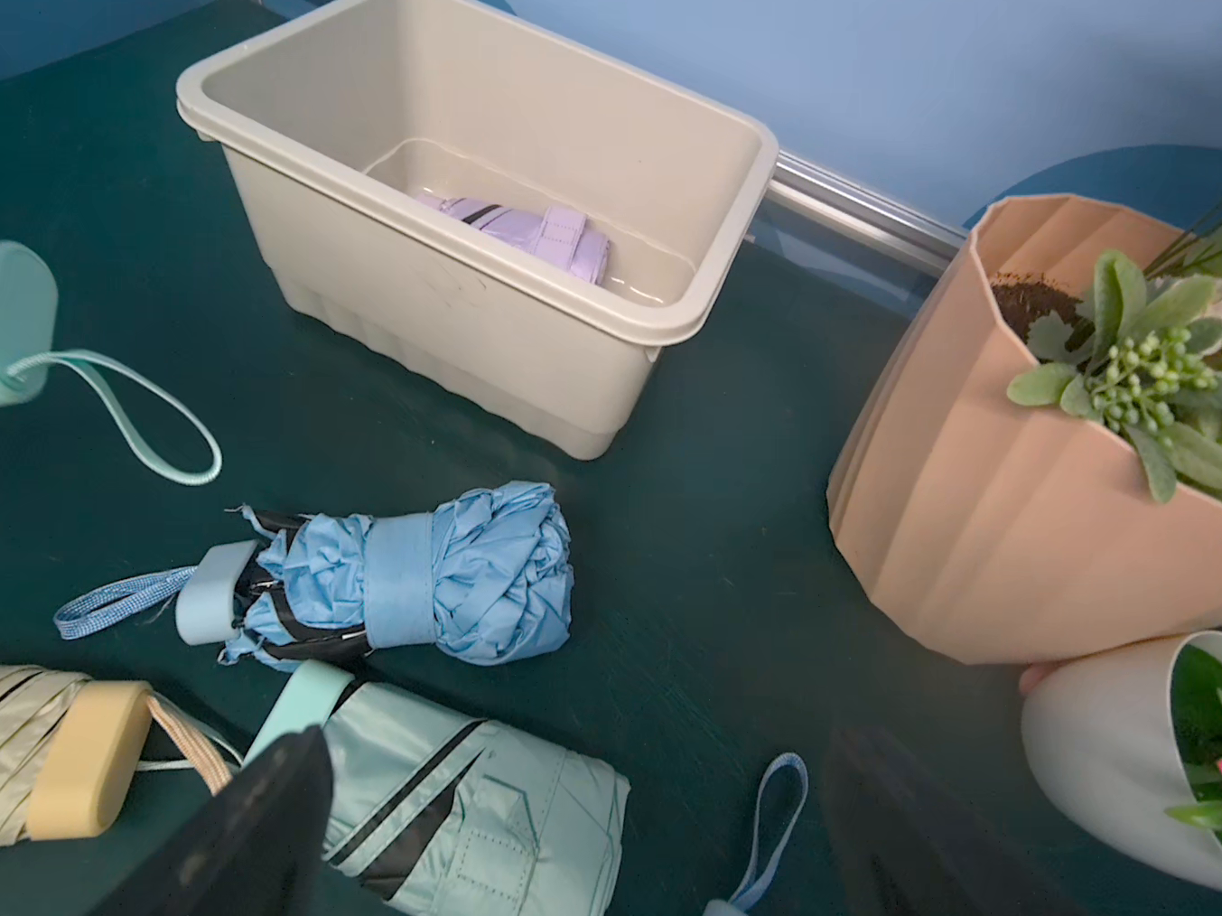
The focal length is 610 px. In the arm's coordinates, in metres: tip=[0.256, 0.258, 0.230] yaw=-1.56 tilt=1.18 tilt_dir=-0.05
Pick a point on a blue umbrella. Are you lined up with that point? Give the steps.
Blue umbrella: at (457, 575)
Going straight down, the gripper lands at: (495, 905)
Gap right in the picture ≈ -0.030 m
Gap up in the picture ≈ 0.111 m
Picture right, in the arm's axes = (cos(yaw), sin(yaw)) = (cos(-1.56), sin(-1.56)) = (0.011, -1.000)
Picture up, in the arm's axes = (-sin(yaw), cos(yaw)) = (1.000, 0.011)
Move = gap right · picture right + gap up · picture up = -0.030 · (0.011, -1.000) + 0.111 · (1.000, 0.011) = (0.111, 0.031) m
New position = tip + move = (0.256, 0.258) + (0.111, 0.031) = (0.367, 0.289) m
Distance to move = √(0.111² + 0.031²) = 0.115 m
Lined up (within 0.02 m)? 0.115 ≥ 0.02, so no
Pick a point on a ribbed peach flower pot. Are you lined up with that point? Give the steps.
Ribbed peach flower pot: at (1005, 534)
Going straight down, the gripper lands at: (495, 905)
Gap right in the picture ≈ 0.214 m
Gap up in the picture ≈ 0.124 m
Picture right, in the arm's axes = (cos(yaw), sin(yaw)) = (cos(-1.56), sin(-1.56)) = (0.011, -1.000)
Picture up, in the arm's axes = (-sin(yaw), cos(yaw)) = (1.000, 0.011)
Move = gap right · picture right + gap up · picture up = 0.214 · (0.011, -1.000) + 0.124 · (1.000, 0.011) = (0.126, -0.213) m
New position = tip + move = (0.256, 0.258) + (0.126, -0.213) = (0.382, 0.045) m
Distance to move = √(0.126² + (-0.213)²) = 0.247 m
Lined up (within 0.02 m)? 0.247 ≥ 0.02, so no
